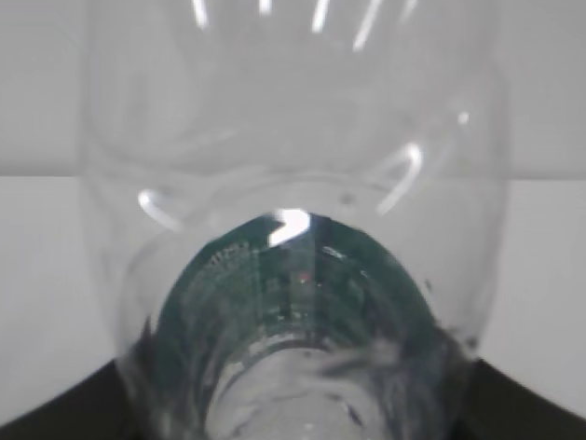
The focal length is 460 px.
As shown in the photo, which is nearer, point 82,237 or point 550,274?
point 550,274

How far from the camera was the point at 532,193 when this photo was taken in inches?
17.12

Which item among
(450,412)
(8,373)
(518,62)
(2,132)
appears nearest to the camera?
(450,412)

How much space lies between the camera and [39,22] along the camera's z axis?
0.450 meters

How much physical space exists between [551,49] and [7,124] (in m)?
0.574

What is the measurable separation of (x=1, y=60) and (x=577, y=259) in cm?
57.6

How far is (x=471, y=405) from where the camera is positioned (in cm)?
6.8

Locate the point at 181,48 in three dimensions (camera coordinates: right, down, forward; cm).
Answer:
(-8.1, -12.4, 32.7)

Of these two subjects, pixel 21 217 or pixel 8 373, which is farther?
pixel 21 217

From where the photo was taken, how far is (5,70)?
489 mm

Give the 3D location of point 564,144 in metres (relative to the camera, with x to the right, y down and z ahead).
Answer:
(0.262, -0.074, 0.442)

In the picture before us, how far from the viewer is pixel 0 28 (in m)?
0.460

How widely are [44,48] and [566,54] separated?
19.63 inches

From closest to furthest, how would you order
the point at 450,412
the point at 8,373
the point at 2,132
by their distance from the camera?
the point at 450,412 → the point at 8,373 → the point at 2,132

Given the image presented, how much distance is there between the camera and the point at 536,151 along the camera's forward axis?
0.452 metres

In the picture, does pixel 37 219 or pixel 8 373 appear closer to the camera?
pixel 8 373

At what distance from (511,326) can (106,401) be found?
11.46 inches

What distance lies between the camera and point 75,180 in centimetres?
53.3

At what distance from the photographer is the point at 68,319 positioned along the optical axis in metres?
0.344

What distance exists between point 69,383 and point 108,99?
0.209m

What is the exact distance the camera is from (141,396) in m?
0.073

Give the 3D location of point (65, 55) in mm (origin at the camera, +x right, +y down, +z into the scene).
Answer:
(-233, -169, 468)
